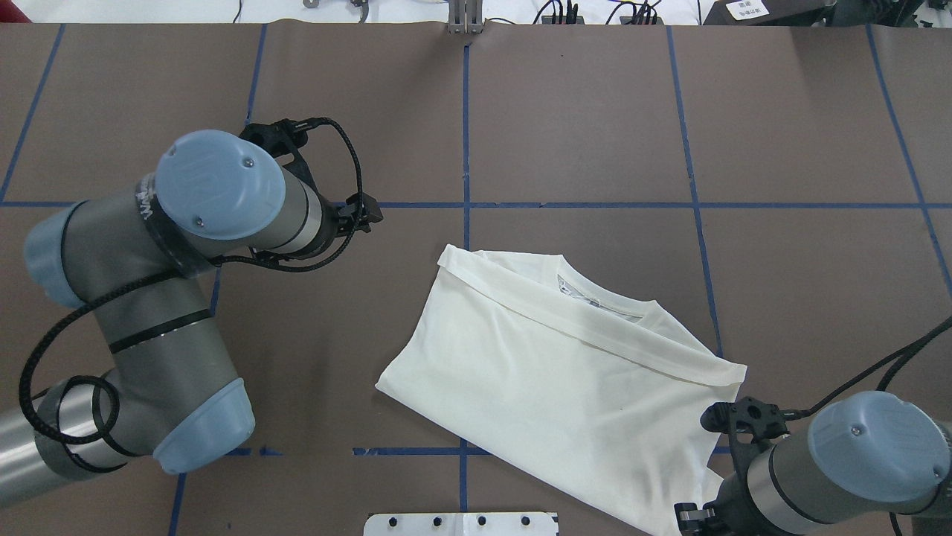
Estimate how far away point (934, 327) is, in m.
0.817
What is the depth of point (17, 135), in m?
0.934
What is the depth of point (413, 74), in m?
0.995
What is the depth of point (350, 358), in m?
0.805
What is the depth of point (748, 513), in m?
0.493
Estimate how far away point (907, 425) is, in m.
0.383
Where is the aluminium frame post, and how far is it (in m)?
(465, 16), 0.990 m
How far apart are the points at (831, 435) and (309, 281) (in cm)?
71.8
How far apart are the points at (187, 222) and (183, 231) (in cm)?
2.5
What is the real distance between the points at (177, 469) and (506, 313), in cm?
51.1
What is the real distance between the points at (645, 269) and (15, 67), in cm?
122.1
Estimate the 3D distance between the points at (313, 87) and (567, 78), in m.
0.484
